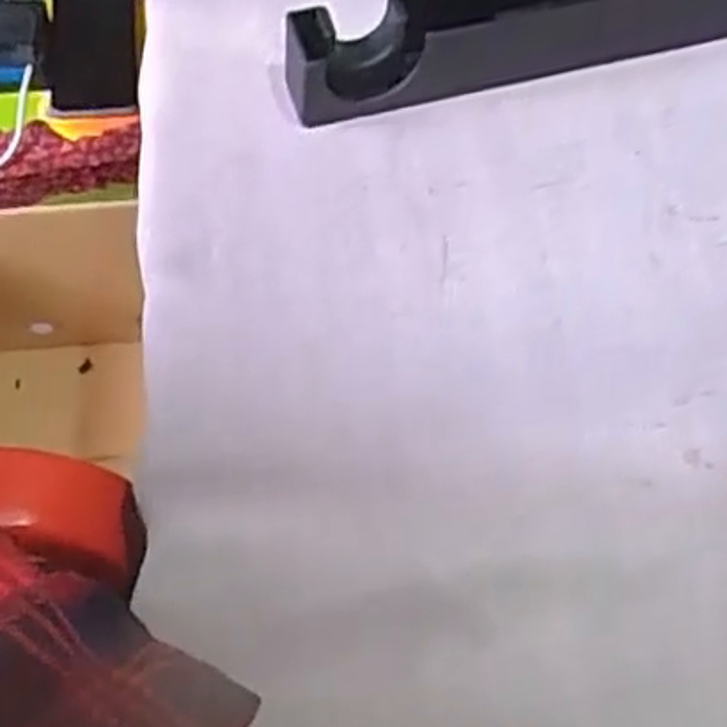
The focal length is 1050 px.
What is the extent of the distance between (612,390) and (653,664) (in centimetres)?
8.6

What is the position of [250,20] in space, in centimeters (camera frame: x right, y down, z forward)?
(-4.3, -12.6, 40.1)

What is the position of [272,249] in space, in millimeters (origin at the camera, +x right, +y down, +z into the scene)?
(-30, -37, 349)

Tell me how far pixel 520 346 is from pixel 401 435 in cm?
5.2

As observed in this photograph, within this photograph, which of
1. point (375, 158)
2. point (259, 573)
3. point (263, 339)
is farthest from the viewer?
point (375, 158)

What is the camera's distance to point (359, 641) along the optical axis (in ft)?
0.909

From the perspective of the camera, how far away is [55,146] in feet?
2.980

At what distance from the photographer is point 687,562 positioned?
0.301m

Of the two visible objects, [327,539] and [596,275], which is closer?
[327,539]

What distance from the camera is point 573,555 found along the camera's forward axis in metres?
0.296

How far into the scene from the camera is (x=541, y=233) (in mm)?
362

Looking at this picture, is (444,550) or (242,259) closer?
(444,550)

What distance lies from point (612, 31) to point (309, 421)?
0.622 ft

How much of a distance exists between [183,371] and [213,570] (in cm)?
7.0

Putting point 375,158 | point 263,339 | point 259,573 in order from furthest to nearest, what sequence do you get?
point 375,158, point 263,339, point 259,573

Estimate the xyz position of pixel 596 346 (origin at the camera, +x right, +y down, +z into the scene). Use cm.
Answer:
(7.2, -0.4, 34.1)

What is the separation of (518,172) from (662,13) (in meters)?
0.081

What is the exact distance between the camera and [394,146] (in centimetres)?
37.8

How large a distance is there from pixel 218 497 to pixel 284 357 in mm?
53

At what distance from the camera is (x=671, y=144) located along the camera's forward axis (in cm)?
38.6

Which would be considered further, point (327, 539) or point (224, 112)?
point (224, 112)

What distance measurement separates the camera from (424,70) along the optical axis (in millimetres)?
380

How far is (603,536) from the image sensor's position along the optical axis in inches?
11.84
